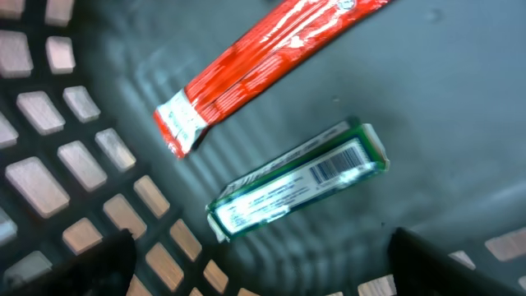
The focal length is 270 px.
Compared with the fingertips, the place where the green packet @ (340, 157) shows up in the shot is higher.
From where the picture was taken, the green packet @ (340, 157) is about 123 millimeters away.
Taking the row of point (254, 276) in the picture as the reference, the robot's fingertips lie above it.
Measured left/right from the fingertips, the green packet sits 36 millimeters to the right.
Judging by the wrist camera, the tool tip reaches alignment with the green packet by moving up.
